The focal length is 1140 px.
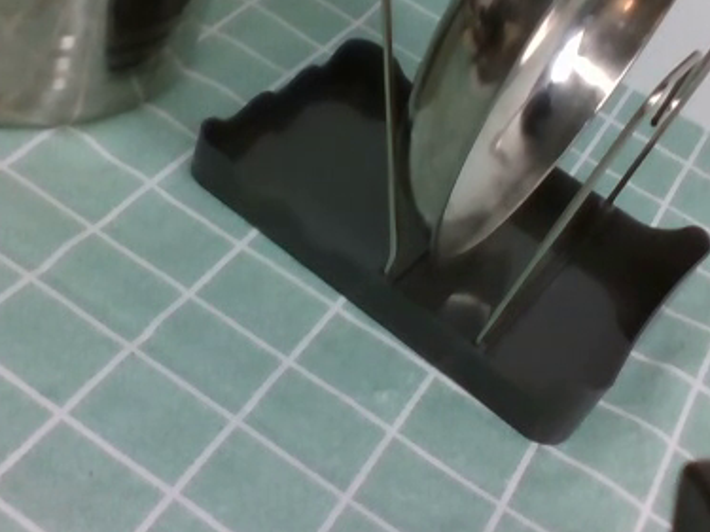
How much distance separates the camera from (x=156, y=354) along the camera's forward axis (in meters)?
0.426

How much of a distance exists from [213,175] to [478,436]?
0.157 metres

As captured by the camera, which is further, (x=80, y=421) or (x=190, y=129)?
(x=190, y=129)

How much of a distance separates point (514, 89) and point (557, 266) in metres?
0.187

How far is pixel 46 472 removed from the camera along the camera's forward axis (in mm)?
378

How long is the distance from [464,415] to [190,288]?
120 mm

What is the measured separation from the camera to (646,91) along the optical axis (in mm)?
677

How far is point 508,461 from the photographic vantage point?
44.9 centimetres

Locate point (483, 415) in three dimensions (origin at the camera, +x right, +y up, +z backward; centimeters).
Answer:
(5.1, -5.9, -46.1)

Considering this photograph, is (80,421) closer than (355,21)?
Yes

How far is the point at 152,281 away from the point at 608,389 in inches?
7.77

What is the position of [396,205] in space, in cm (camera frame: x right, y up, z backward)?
(1.7, 2.4, -45.8)

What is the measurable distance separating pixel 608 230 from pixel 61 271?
0.868 ft

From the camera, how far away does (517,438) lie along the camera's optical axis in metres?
0.460

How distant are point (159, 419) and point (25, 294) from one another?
0.072 m

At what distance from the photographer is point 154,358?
1.394ft

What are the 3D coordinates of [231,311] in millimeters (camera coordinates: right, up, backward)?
(-49, -18, -454)

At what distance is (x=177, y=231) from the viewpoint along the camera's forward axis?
0.474 meters

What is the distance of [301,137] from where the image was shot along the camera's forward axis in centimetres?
54.9

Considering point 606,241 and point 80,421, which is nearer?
point 80,421

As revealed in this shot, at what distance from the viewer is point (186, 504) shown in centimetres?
38.7
